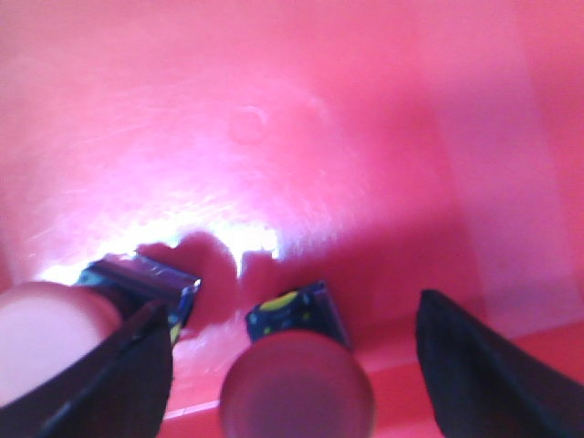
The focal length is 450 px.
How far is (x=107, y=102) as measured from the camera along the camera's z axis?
18.4 cm

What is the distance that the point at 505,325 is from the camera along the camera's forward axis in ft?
0.581

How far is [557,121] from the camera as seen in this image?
0.175 metres

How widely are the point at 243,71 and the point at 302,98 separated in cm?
2.6

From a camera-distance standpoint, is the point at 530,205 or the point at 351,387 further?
the point at 530,205

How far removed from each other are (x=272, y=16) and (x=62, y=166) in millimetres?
105

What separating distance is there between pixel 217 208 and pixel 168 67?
60 mm

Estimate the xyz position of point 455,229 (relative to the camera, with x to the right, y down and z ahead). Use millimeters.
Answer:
(66, 8, 178)

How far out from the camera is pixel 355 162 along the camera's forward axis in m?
0.180

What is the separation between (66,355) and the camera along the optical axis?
0.358 feet

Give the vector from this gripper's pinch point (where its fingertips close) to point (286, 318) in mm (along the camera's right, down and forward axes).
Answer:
(-4, 6, 38)

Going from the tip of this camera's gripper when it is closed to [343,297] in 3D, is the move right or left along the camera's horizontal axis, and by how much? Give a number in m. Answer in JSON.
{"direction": "right", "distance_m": 0.019}

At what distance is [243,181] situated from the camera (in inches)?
7.18

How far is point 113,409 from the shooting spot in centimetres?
7.9

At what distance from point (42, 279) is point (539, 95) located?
21.2 cm

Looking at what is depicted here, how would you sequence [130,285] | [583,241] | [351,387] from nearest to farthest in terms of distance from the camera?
[351,387] → [130,285] → [583,241]

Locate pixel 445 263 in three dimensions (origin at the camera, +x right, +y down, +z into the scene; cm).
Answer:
(6.2, 2.2, 17.9)

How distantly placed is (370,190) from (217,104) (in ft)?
0.232

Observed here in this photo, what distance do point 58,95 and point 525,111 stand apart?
0.186 metres

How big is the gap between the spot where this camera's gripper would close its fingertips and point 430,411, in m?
0.070

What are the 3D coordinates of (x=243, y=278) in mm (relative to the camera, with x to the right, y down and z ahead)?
(-19, 29, 184)

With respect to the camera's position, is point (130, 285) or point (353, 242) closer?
point (130, 285)

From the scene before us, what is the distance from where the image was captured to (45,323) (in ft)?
0.358

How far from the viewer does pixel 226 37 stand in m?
0.181

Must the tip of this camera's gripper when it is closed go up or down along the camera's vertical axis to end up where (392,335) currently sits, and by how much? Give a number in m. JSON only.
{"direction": "down", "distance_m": 0.019}

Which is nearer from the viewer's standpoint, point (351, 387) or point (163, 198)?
point (351, 387)

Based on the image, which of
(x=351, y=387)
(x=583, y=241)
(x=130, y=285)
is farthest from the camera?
(x=583, y=241)
